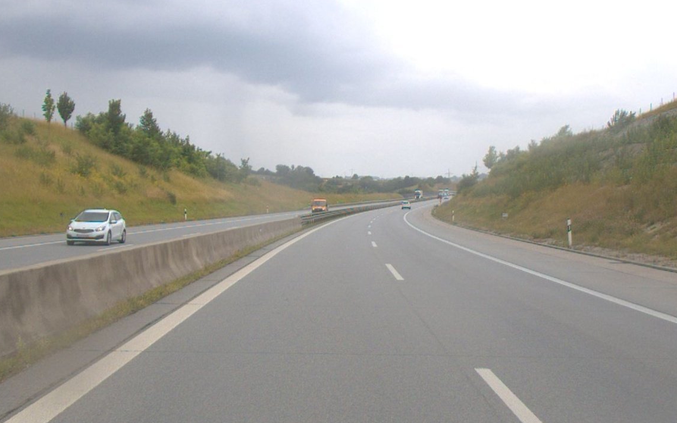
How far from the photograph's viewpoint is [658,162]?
4841 cm

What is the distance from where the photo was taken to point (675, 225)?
34558 mm

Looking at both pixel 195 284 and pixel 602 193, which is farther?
pixel 602 193

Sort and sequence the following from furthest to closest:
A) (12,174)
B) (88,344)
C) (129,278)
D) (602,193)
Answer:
(12,174)
(602,193)
(129,278)
(88,344)

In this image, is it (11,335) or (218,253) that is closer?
(11,335)

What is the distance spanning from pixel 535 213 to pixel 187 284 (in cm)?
4579

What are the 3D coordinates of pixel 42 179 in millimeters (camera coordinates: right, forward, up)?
(-23206, 75812, 2357)

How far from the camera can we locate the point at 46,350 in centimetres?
983

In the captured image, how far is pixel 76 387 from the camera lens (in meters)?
8.18

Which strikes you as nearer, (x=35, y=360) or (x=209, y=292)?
(x=35, y=360)

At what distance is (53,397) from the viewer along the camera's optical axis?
7.73 metres

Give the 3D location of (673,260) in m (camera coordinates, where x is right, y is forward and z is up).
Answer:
(9.72, 27.68, -1.34)

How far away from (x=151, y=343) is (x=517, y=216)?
189 ft

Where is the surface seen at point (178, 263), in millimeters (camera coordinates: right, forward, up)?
(-3384, 20404, -1045)

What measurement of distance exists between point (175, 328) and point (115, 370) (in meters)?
3.22

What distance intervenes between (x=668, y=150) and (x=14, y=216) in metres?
38.1

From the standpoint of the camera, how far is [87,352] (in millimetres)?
10112

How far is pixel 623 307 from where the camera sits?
15638 millimetres

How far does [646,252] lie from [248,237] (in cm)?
1394

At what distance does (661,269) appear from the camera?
1013 inches

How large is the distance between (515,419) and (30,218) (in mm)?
56017

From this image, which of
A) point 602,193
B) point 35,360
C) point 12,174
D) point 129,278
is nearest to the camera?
point 35,360

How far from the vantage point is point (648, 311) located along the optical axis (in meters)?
15.0
